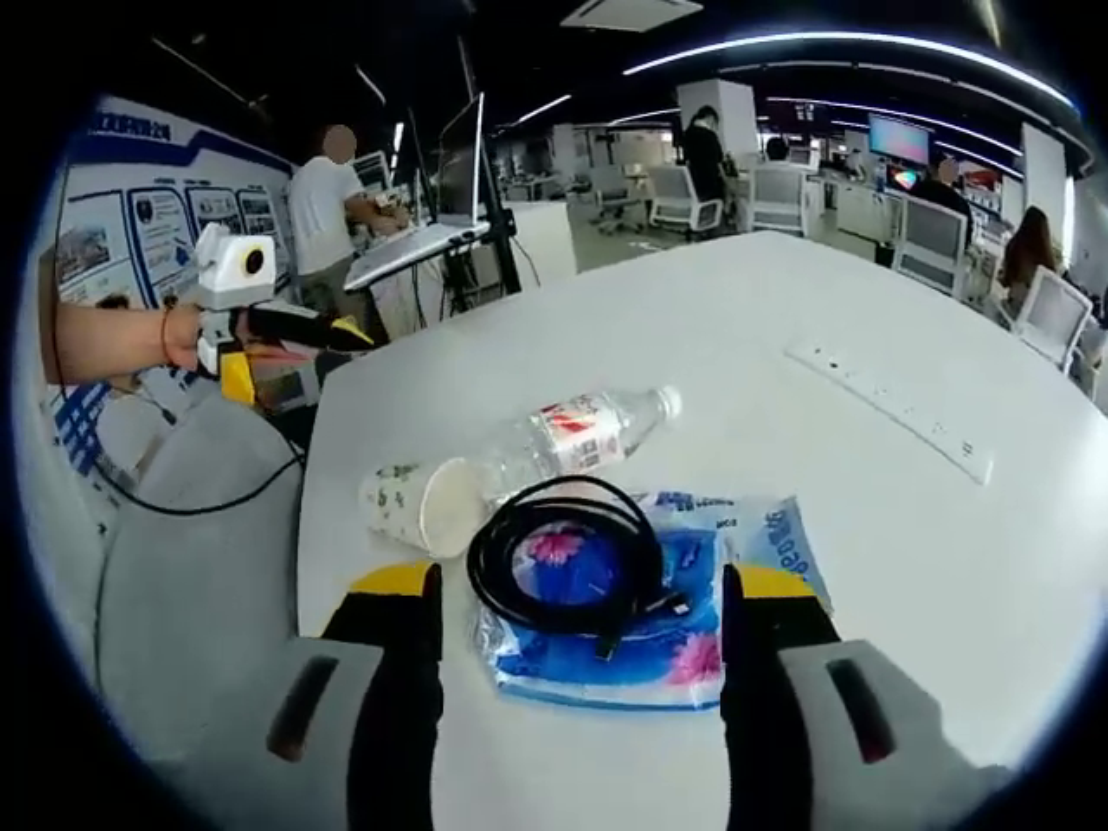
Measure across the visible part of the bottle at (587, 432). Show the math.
Actual span: about 16.9 cm
Endpoints: (478, 469), (680, 402)
Span in the image = sqrt((680 - 478)^2 + (469 - 402)^2) = 213 px
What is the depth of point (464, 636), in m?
0.193
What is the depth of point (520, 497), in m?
0.230
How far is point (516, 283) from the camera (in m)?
0.794
